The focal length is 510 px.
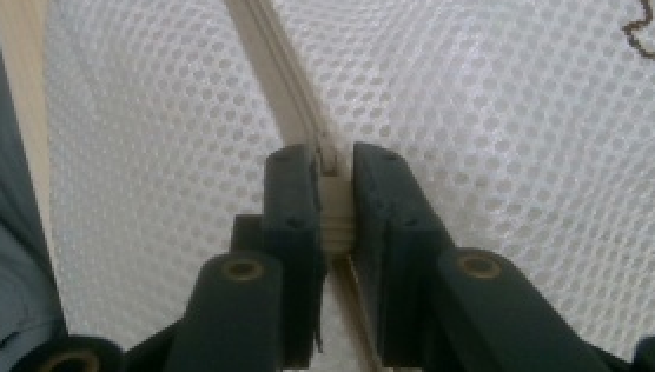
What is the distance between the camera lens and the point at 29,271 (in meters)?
0.23

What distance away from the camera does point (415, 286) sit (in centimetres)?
7.8

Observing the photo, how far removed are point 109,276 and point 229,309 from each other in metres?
0.07

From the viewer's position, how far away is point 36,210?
0.24 m

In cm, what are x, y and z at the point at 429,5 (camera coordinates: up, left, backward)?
(4.8, -2.7, -13.5)

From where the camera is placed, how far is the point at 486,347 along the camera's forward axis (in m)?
0.06

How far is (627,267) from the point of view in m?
0.12

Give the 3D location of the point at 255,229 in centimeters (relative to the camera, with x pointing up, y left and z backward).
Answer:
(-0.7, 1.2, -8.4)

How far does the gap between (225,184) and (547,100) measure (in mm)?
81

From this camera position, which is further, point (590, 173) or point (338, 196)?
point (590, 173)

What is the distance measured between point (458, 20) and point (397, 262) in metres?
0.08

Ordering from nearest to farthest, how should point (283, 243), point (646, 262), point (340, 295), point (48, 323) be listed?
point (283, 243), point (340, 295), point (646, 262), point (48, 323)

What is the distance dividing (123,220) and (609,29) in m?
0.13

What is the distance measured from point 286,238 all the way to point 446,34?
7.7 cm

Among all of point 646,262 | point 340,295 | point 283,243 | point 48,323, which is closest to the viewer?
point 283,243

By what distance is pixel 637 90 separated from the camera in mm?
126

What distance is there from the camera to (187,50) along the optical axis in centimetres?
11.9

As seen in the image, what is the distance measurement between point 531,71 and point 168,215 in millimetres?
94

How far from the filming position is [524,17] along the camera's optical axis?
0.435ft

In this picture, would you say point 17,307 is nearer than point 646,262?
No

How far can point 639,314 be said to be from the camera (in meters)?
0.12

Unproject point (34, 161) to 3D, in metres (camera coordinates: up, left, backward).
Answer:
(0.009, 0.110, -0.182)

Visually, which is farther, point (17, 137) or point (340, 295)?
point (17, 137)
